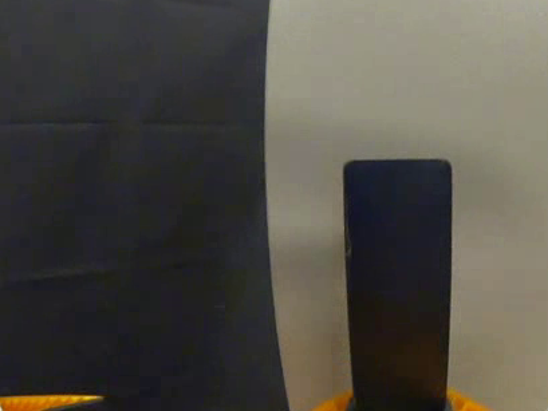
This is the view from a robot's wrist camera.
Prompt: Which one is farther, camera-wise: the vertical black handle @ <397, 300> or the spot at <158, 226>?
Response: the spot at <158, 226>

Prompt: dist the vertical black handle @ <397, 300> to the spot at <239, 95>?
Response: 88 centimeters

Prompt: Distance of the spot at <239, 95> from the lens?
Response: 93 centimeters

